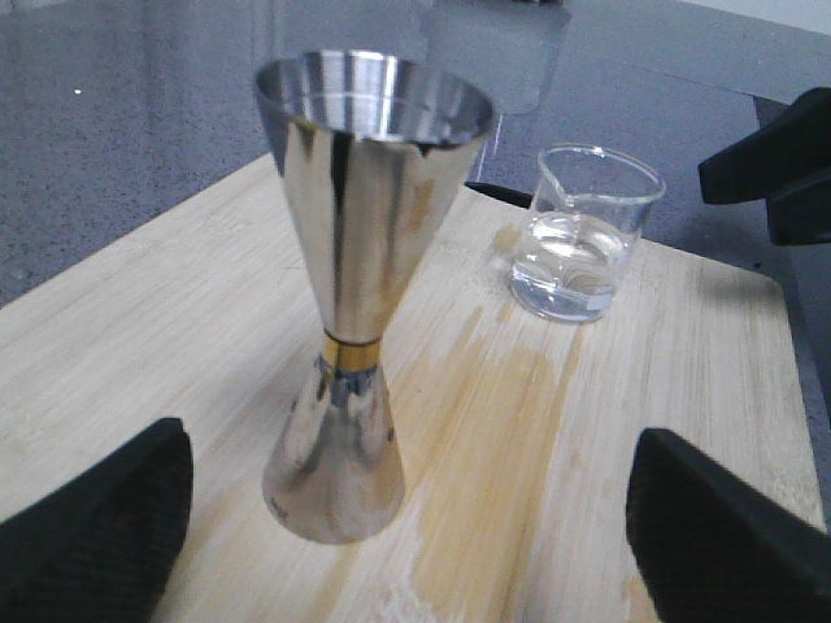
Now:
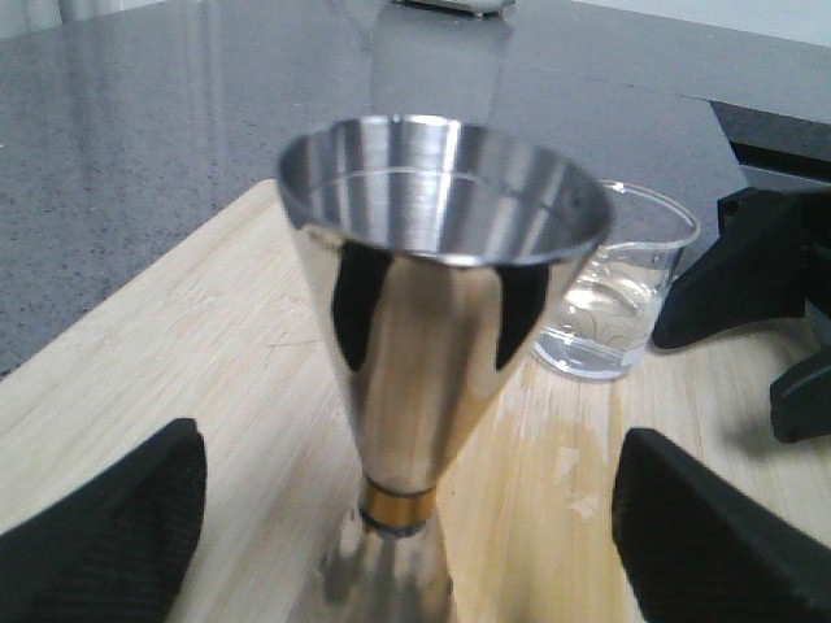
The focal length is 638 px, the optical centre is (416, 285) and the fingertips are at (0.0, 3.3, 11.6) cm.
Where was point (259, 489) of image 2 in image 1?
[261, 369]
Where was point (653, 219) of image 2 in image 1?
[623, 178]
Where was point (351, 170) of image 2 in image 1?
[314, 92]
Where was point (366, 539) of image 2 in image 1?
[323, 380]
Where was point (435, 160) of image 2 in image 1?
[378, 88]
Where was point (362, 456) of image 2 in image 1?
[321, 311]
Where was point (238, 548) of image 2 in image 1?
[236, 408]
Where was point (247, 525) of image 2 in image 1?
[247, 391]
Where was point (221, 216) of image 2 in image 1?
[258, 162]
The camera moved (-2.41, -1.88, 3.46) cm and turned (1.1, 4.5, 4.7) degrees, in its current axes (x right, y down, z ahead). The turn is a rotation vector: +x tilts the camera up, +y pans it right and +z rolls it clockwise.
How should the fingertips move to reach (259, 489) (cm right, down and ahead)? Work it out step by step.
In image 1: (261, 369)
Lens distortion: small
Without the rotation = (261, 369) rotated by (-1.1, -4.5, -4.7) degrees = (214, 398)
Parallax in y = 398 - 489 = -91 px
Pixels from centre = 398 - 285 = 113 px
Depth = (focal length * move down - pixels from centre * move ahead) / parallax = (638 * (-1.88) - 113 * 3.46) / (-91) = (-1199.44 - 390.98) / (-91) = -1590.42 / (-91) = 17.5 cm
Right of the camera = (x - centre x) * depth / focal length = (259 - 416) * 17.5 / 638 = -4.3 cm
Down from the camera = (y - centre y) * depth / focal length = (489 - 285) * 17.5 / 638 = 5.6 cm
Offset = (right, down, depth) - fingertips = (-4.3, 5.6, 17.5) - (0.0, 3.3, 11.6) = (-4.3, 2.3, 5.9) cm
Between the fingers? no
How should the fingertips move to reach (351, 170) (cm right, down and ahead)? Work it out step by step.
In image 1: (314, 92)
Lens distortion: small
Without the rotation = (314, 92) rotated by (-1.1, -4.5, -4.7) degrees = (247, 113)
Parallax in x = 247 - 351 = -104 px
Pixels from centre = 247 - 416 = -169 px
Depth = (focal length * move right - pixels from centre * move ahead) / parallax = (638 * (-2.41) - (-169) * 3.46) / (-104) = (-1537.58 - (-584.74)) / (-104) = -952.84 / (-104) = 9.2 cm
Right of the camera = (x - centre x) * depth / focal length = (351 - 416) * 9.2 / 638 = -0.9 cm
Down from the camera = (y - centre y) * depth / focal length = (170 - 285) * 9.2 / 638 = -1.7 cm
Offset = (right, down, depth) - fingertips = (-0.9, -1.7, 9.2) - (0.0, 3.3, 11.6) = (-0.9, -5.0, -2.4) cm
Between the fingers? no
